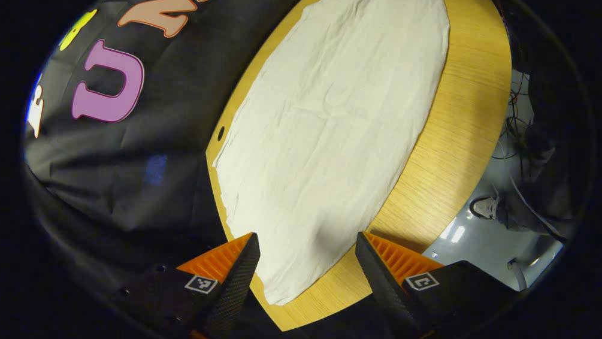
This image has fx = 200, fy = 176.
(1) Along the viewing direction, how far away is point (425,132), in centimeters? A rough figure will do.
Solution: ~13 centimeters.
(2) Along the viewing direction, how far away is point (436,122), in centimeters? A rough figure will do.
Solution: ~12 centimeters.
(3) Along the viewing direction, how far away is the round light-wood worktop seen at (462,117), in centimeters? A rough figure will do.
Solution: ~11 centimeters.
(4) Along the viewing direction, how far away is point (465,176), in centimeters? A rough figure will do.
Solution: ~10 centimeters.
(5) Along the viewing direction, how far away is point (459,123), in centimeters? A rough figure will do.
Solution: ~11 centimeters.
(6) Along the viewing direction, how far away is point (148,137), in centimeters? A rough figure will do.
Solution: ~51 centimeters.
